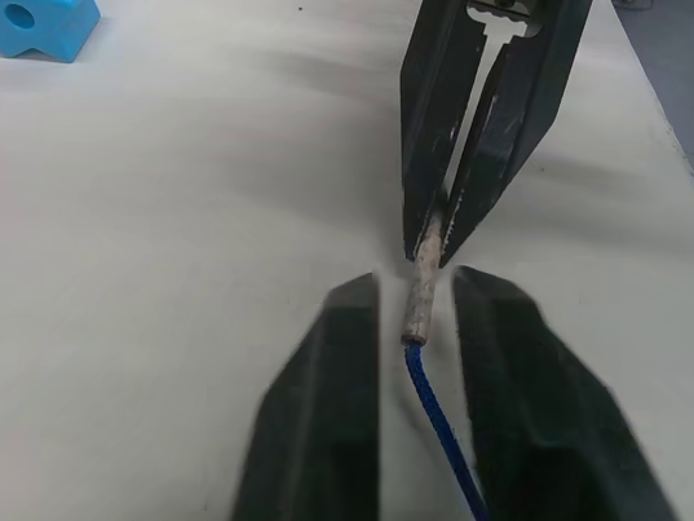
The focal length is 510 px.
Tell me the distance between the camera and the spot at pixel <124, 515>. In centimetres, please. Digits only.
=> 9.0
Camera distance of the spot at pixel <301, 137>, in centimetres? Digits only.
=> 14.7
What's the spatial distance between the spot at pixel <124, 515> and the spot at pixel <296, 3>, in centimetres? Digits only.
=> 17.8
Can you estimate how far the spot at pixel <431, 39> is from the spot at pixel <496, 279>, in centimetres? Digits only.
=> 5.6
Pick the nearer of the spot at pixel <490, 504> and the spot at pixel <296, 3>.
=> spot at pixel <490, 504>
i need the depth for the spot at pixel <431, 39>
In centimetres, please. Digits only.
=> 10.8
